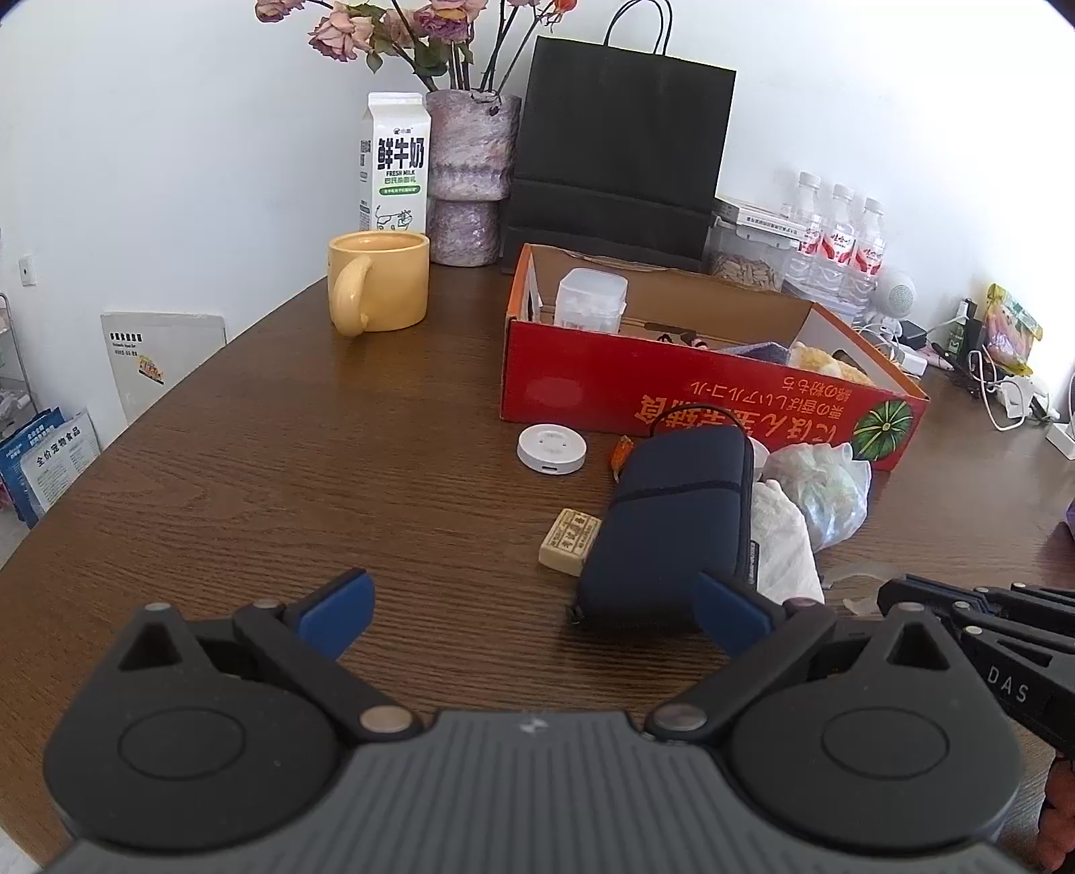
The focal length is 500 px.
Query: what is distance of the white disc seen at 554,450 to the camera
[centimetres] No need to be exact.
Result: About 29 cm.
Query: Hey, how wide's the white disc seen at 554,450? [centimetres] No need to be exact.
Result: About 4 cm.
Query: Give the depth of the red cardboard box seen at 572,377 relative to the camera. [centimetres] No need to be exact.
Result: About 31 cm.
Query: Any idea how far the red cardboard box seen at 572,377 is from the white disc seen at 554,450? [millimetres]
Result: About 48 mm.
